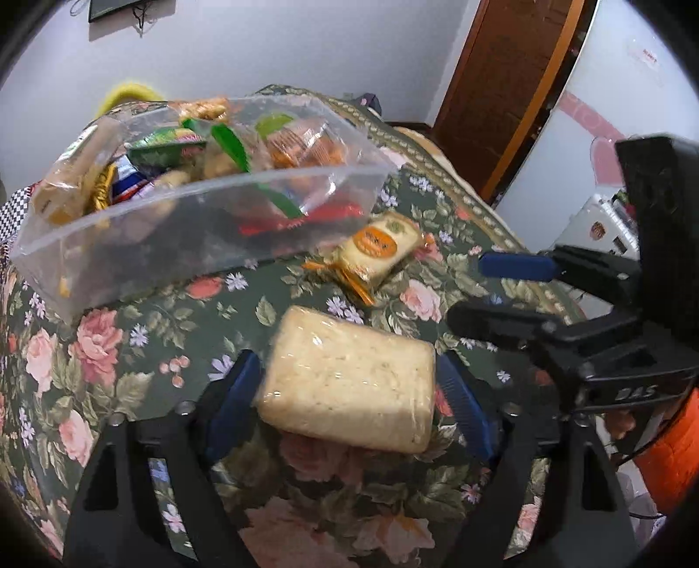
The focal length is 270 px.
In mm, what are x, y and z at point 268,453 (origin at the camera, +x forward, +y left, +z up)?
(107, 40, -83)

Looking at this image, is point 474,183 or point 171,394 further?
point 474,183

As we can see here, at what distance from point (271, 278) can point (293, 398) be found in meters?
0.09

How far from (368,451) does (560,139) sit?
1.23 meters

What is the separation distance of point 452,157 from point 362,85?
0.88 metres

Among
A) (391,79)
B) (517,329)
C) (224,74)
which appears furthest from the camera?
(391,79)

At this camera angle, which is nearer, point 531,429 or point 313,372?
point 531,429

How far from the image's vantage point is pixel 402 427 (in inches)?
3.92

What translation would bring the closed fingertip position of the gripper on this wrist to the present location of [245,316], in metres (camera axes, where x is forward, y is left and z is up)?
(0.018, 0.061, 0.015)

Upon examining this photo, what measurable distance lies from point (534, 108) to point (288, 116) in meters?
1.09

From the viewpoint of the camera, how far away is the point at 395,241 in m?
0.19

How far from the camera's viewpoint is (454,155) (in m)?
1.80

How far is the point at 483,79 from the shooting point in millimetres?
1284

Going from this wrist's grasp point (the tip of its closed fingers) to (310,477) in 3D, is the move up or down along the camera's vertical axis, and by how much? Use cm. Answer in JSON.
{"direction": "down", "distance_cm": 6.0}

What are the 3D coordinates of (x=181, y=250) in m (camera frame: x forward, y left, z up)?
(0.132, 0.097, 0.018)

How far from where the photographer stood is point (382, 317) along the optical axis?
169mm

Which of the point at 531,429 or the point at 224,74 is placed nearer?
the point at 531,429

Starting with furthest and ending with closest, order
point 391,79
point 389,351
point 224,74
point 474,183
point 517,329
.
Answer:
point 474,183
point 391,79
point 224,74
point 389,351
point 517,329

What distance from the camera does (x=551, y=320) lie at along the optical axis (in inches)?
3.31

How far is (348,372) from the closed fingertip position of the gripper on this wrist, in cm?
2.2

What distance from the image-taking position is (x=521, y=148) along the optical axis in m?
0.88

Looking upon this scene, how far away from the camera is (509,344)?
93 mm

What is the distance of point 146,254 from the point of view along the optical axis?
0.12m

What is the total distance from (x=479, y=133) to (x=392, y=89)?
67.6 centimetres

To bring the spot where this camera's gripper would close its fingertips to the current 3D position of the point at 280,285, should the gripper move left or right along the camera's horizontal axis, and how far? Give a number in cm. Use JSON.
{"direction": "left", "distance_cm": 4.5}

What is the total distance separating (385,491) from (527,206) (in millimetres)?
1259

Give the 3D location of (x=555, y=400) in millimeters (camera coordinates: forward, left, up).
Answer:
(148, -160, -93)
